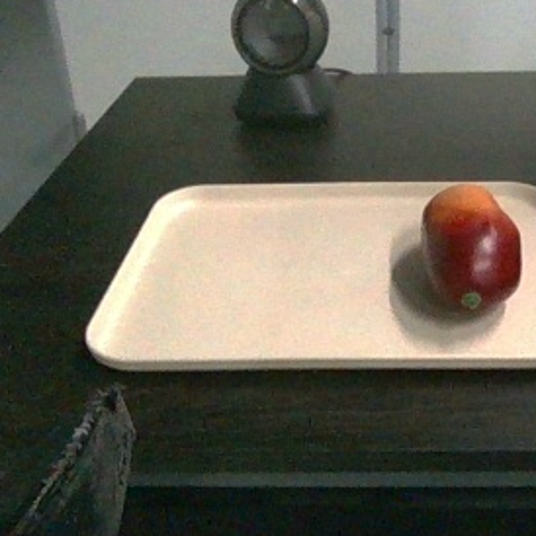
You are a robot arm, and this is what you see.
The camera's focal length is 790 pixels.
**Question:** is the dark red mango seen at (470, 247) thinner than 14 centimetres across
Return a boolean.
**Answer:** true

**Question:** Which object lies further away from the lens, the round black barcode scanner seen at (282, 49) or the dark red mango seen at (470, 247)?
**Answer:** round black barcode scanner

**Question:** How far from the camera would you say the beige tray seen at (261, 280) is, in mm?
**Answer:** 522

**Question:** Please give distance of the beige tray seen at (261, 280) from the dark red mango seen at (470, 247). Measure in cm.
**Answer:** 14.7

